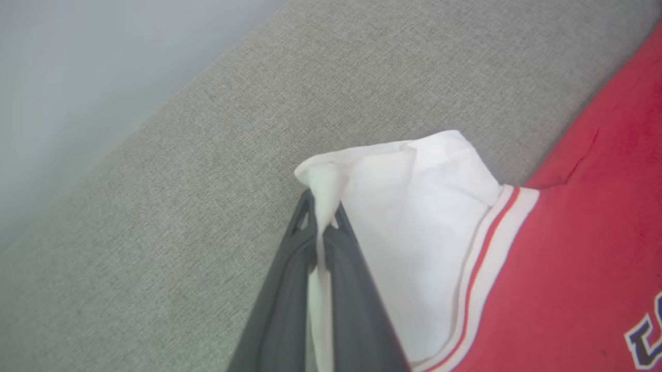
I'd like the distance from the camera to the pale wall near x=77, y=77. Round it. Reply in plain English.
From the lens, the pale wall near x=77, y=77 is about 11 in away.

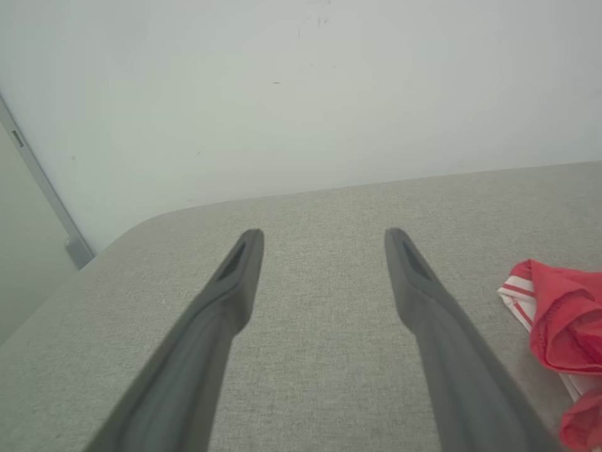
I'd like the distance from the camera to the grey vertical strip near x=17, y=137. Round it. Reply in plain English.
From the lens, the grey vertical strip near x=17, y=137 is about 29 in away.

